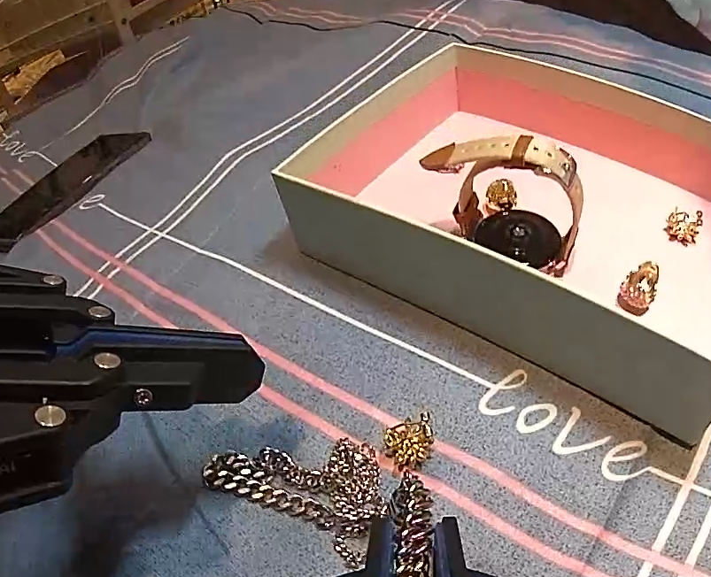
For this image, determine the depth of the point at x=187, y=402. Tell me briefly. The range from the camera to the point at x=187, y=402 is 14.0 cm.
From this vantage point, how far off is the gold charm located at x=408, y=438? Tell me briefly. The distance between the lens and the gold charm located at x=408, y=438 is 18.6 cm.
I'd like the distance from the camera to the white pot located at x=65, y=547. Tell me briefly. I can't tell, because I don't see any white pot.
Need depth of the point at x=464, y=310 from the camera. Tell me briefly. The distance from the camera to the point at x=464, y=310 is 21.2 cm.
